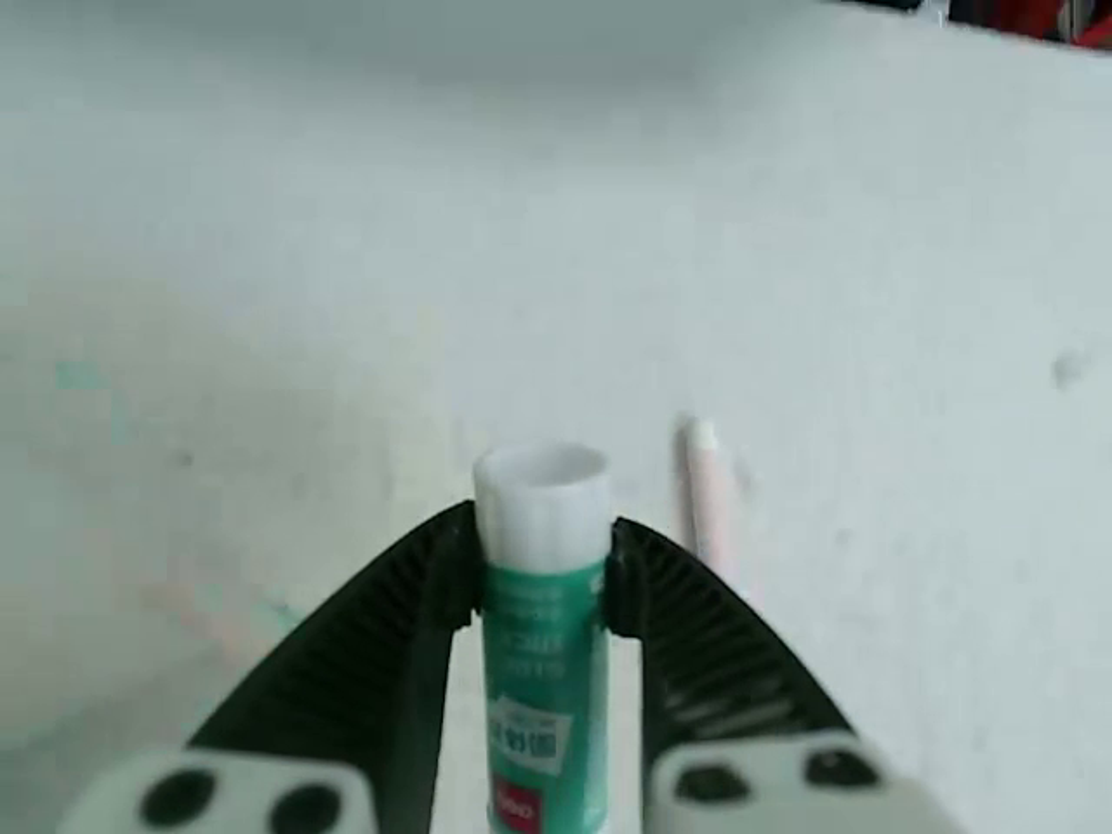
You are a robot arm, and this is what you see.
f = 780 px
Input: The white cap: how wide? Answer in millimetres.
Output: 22 mm.
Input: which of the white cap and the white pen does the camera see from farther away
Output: The white pen.
